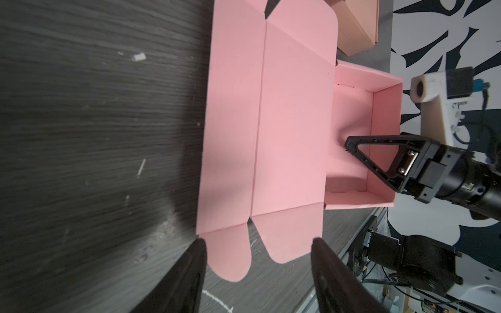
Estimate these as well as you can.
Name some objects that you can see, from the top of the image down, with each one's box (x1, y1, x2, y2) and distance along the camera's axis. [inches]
pink cardboard box: [196, 0, 402, 281]; 5.7 in
brown cardboard box: [325, 0, 379, 56]; 8.4 in

